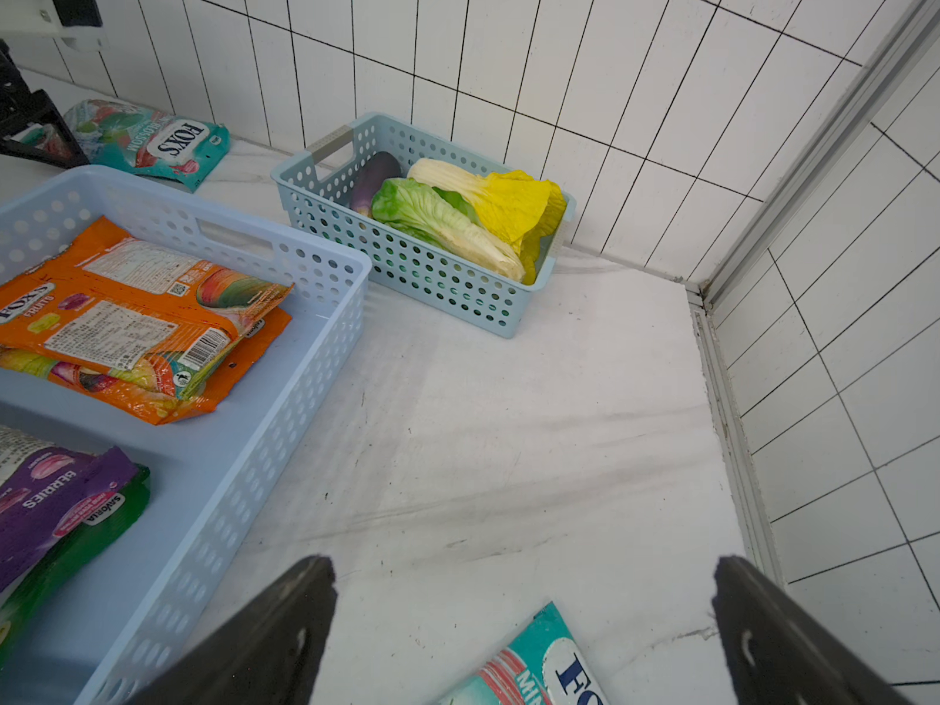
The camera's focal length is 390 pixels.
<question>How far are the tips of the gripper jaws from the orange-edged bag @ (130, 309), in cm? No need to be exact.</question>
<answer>Roughly 38 centimetres</answer>
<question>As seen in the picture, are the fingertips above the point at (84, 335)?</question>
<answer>No</answer>
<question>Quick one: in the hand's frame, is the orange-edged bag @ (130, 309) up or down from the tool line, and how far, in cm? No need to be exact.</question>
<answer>Down 2 centimetres</answer>
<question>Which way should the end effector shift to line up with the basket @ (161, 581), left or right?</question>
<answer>Left</answer>
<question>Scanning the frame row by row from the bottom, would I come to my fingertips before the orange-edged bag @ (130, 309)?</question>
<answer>Yes</answer>
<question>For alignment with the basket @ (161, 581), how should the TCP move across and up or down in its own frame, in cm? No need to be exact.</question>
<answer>Left 18 centimetres, down 9 centimetres</answer>
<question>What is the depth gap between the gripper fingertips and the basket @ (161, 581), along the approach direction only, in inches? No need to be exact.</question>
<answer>Roughly 2 inches</answer>
